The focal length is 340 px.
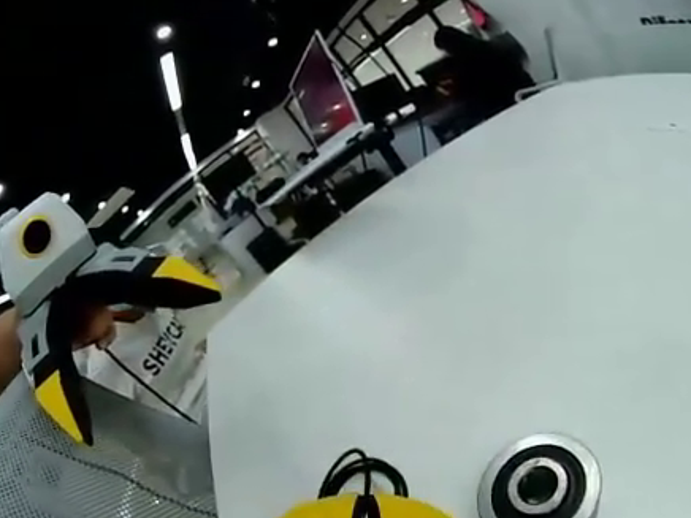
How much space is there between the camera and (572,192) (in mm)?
239

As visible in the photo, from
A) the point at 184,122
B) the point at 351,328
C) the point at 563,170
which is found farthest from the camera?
the point at 184,122

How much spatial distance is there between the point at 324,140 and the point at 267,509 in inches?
31.81

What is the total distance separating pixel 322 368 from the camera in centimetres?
23.4

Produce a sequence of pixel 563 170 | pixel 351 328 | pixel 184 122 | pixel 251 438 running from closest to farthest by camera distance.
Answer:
1. pixel 251 438
2. pixel 351 328
3. pixel 563 170
4. pixel 184 122

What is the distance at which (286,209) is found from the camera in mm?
3548

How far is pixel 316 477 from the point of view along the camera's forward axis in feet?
0.485

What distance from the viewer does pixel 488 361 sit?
151 mm

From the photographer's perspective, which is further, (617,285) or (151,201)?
(151,201)

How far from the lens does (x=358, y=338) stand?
0.242m

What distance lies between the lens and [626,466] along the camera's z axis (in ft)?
0.220

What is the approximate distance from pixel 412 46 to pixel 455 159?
341.9 cm

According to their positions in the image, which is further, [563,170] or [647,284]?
[563,170]

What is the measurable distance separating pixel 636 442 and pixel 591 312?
7.6 centimetres

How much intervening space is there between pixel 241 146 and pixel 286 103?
37.10 inches

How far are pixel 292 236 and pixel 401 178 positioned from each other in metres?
2.967

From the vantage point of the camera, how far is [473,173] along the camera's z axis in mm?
423

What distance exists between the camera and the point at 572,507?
59mm

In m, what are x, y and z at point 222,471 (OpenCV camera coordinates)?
(-0.093, 0.149, 0.195)

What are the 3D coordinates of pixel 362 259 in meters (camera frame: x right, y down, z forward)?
(0.018, 0.000, 0.374)

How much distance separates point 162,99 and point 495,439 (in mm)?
3812

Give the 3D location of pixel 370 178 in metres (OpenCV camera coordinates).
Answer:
(0.167, -0.580, 2.328)

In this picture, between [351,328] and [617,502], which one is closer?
[617,502]
